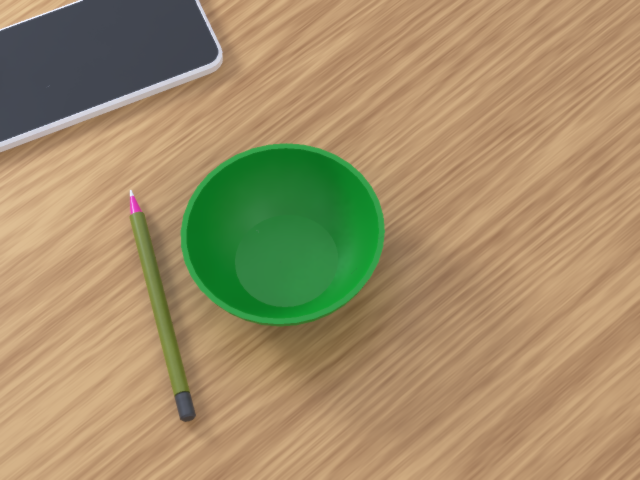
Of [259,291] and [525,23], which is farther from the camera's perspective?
[525,23]

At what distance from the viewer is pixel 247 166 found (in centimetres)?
90.7

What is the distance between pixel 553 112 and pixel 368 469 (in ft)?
0.761

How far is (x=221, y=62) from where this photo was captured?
97.1cm

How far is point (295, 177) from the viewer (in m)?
0.915

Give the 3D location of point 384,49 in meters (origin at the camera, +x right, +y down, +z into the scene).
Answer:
(0.037, -0.108, 0.973)

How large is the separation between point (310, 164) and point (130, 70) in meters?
0.129

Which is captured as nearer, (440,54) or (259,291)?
(259,291)

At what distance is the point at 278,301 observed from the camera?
0.898 m

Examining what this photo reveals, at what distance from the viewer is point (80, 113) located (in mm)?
954

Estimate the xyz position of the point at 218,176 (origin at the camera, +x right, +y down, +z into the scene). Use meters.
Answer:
(-0.053, -0.033, 0.900)

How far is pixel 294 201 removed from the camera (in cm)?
92.0

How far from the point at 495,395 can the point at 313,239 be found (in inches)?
5.08

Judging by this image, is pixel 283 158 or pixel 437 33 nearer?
pixel 283 158

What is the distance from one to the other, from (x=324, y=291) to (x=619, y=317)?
15.4cm

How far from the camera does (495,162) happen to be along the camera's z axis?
3.069 feet

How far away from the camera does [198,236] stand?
89.5 centimetres
